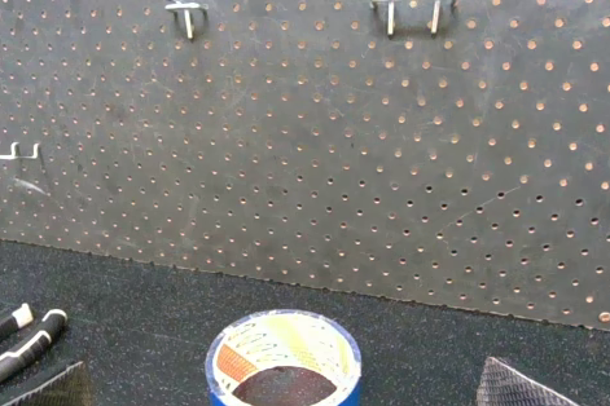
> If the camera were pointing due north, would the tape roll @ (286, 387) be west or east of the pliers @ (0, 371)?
east
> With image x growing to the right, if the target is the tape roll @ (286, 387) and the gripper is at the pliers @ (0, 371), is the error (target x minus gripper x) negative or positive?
positive
